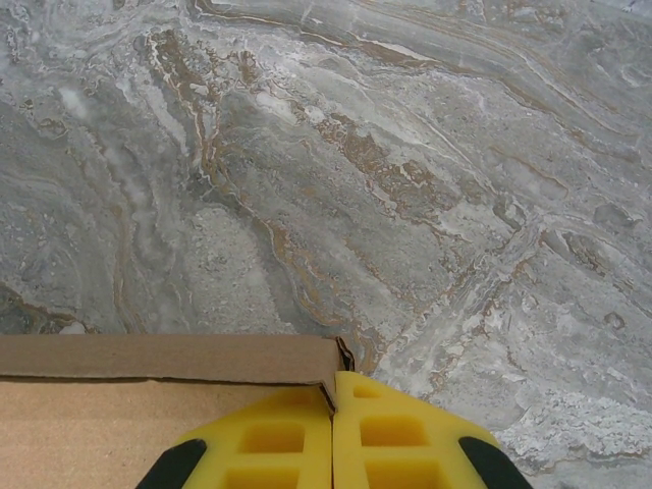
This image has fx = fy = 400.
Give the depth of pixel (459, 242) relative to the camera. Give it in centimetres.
29.1 cm
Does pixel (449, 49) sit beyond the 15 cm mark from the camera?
yep
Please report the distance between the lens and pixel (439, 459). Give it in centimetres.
5.8 cm
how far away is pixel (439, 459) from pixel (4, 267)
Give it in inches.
12.8 in
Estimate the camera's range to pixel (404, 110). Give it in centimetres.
31.6 cm
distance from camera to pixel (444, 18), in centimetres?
33.9 cm
